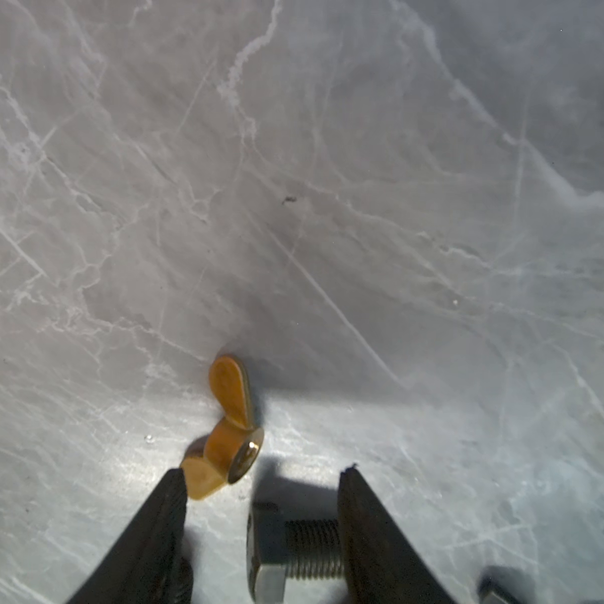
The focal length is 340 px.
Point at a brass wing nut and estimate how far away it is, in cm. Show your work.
Pixel: (217, 464)
Opposite edges: (209, 495), (246, 372)
Apparent span = √((246 − 209)² + (495 − 372)²) = 128 px
Actual span ≈ 4.3 cm
Depth = focal length × actual span ÷ apparent span = 340 × 4.3 ÷ 128 = 11.4 cm
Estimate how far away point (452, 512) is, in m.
0.124
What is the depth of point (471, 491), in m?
0.123
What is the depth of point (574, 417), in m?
0.118
